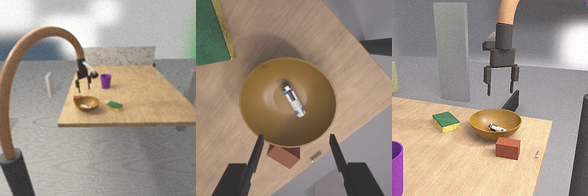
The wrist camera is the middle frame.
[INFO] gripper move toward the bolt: right: 4.8 cm; down: 15.5 cm; forward: 11.6 cm
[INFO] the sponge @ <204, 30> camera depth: 19.7 cm
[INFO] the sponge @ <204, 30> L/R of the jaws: left
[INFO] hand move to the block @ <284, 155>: left: 2.2 cm; down: 11.6 cm; forward: 8.6 cm
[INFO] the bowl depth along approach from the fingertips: 12.5 cm
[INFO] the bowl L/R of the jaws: left
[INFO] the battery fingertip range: 10.6 cm
